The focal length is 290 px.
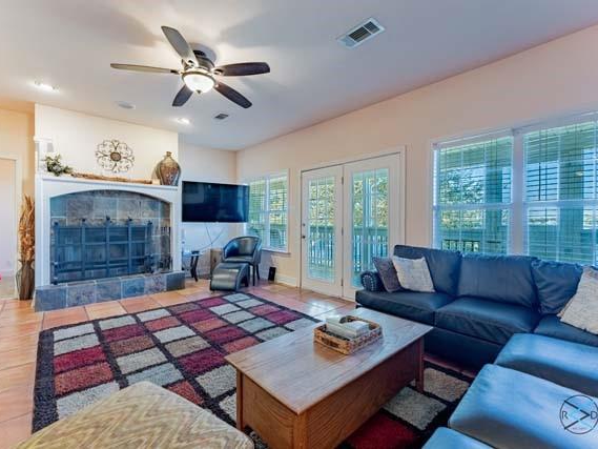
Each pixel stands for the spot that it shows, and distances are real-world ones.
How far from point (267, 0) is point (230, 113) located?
89.0 inches

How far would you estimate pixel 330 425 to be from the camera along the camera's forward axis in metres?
1.33

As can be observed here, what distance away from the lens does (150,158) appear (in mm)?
4802

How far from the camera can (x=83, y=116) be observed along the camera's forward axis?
4.17 m

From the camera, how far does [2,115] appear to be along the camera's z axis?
13.3 ft

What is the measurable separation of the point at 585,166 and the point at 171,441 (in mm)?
3431

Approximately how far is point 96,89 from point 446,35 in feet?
12.4

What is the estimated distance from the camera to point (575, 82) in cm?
244

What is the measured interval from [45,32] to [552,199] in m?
4.57

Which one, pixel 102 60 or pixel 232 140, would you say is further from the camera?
pixel 232 140

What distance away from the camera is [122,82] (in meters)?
3.22

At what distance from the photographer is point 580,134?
2.48 meters

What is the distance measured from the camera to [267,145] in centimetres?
563

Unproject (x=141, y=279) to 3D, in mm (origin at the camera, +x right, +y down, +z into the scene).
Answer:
(-2385, 828, 4330)

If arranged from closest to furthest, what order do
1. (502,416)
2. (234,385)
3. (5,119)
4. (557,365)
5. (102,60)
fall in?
1. (502,416)
2. (557,365)
3. (234,385)
4. (102,60)
5. (5,119)

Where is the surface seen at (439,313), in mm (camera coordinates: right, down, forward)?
(1129, 719, 2338)

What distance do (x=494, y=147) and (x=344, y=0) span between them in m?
2.04

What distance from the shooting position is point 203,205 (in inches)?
206

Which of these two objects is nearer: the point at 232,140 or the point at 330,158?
the point at 330,158

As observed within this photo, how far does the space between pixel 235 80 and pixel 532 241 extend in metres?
3.39

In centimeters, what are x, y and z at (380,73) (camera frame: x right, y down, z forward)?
(86, -159, 304)

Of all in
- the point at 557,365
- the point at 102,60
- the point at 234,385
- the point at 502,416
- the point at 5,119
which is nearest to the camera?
the point at 502,416

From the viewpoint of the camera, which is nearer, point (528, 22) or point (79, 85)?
point (528, 22)
